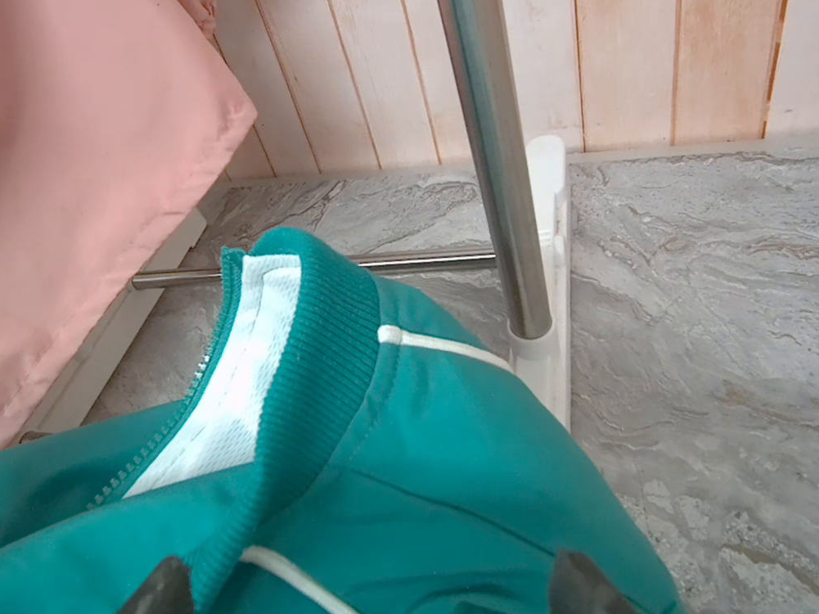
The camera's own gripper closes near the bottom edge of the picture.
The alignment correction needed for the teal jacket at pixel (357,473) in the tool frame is 7 millimetres left and 23 millimetres down.
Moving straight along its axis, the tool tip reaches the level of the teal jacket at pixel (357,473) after 47 millimetres.
